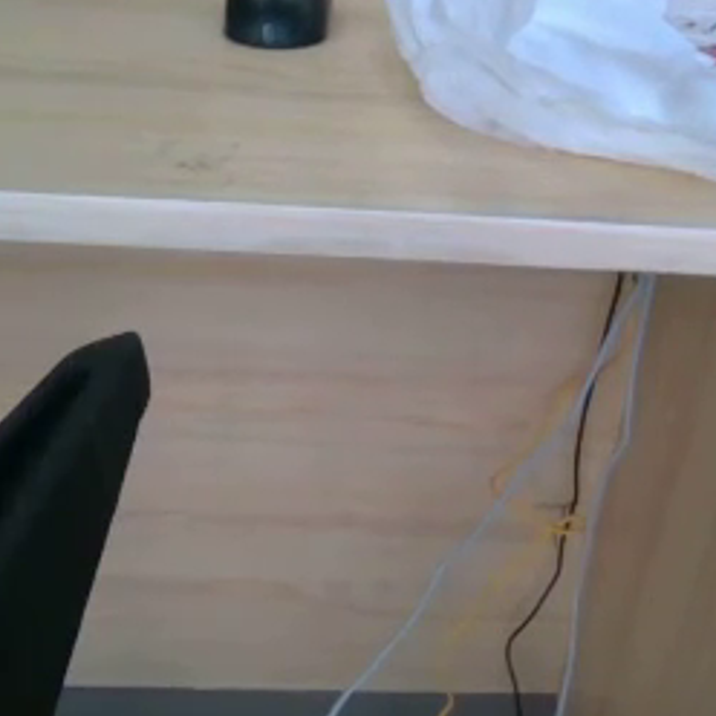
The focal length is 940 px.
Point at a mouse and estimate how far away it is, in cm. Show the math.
Pixel: (278, 12)
Edges: (226, 2), (330, 2)
Size in the image = 330 - 226 = 104 px
Actual size ≈ 4.9 cm
Depth = focal length · actual size / size in the image = 940 · 4.9 / 104 = 44.3 cm
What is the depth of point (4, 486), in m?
0.10
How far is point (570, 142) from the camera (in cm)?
35.3
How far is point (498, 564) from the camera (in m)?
1.05
